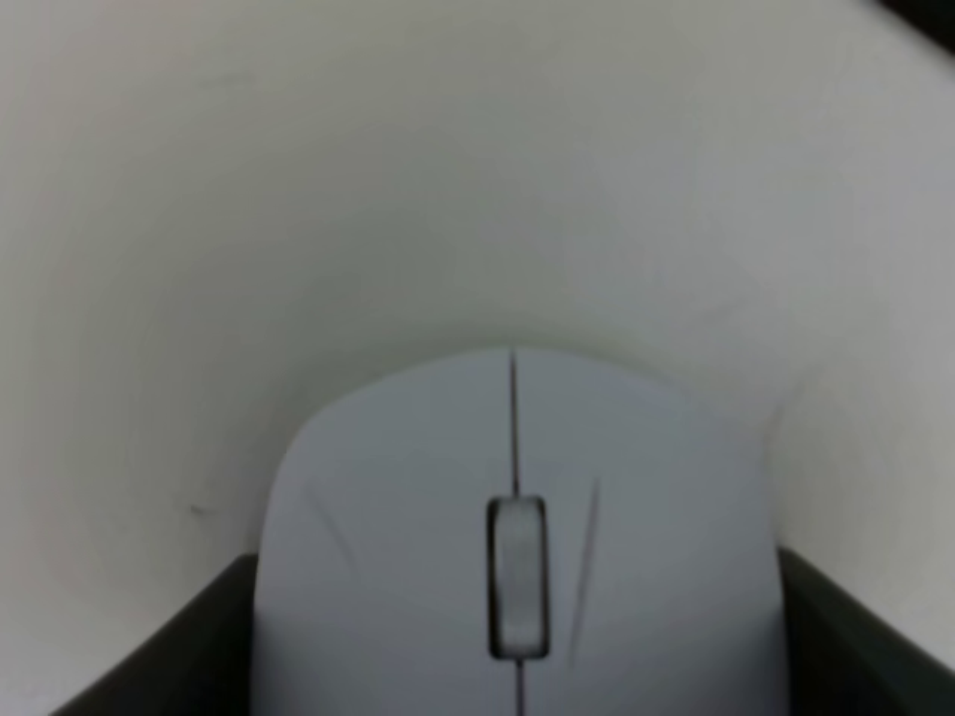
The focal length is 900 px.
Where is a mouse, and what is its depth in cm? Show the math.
Position in the image: (505, 530)
Endpoints: (263, 531), (770, 531)
Size in pixels = 770 − 263 = 507 px
True size ≈ 5.5 cm
Distance from the camera = focal length × true size ÷ size in pixels = 900 × 5.5 ÷ 507 = 9.8 cm
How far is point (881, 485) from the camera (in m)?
0.110
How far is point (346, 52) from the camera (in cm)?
9.9
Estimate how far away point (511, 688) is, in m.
0.093
